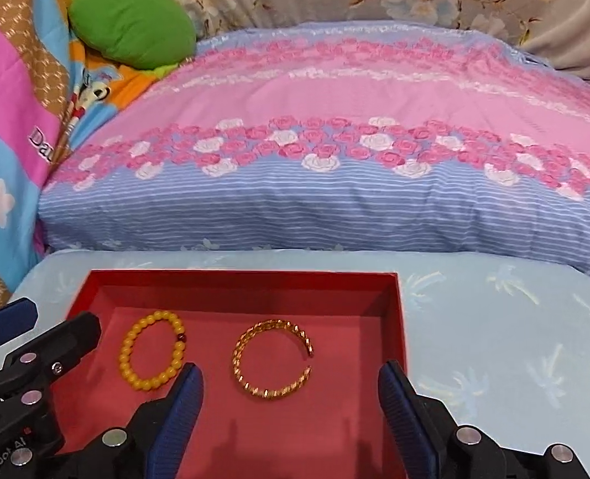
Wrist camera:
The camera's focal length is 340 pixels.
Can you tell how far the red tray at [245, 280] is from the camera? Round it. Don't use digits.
Nine inches
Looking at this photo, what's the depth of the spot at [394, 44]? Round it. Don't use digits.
Twenty-eight inches
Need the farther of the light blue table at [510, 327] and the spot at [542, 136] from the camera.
The spot at [542, 136]
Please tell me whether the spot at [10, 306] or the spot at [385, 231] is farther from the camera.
The spot at [385, 231]
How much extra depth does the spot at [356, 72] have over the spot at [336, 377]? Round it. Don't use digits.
Thirteen inches
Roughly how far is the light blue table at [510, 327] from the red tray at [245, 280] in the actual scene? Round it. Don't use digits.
Eight inches
